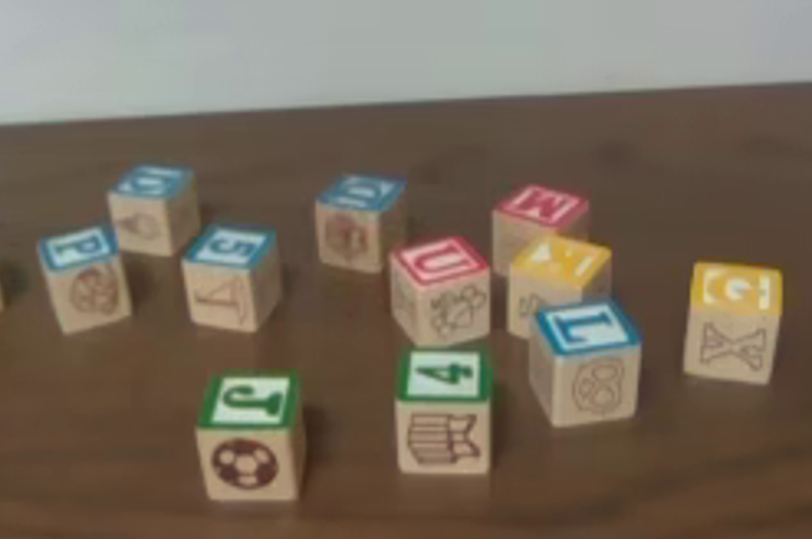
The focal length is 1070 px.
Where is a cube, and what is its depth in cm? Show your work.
Position in the image: (251, 425)
Edge pixels: (251, 376), (251, 501)
Size in pixels = 501 - 376 = 125 px
Real size ≈ 4.0 cm
Depth = focal length × real size / size in pixels = 1070 × 4.0 / 125 = 34.2 cm
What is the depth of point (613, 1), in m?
0.590
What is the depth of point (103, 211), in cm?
53.5
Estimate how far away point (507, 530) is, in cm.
32.9
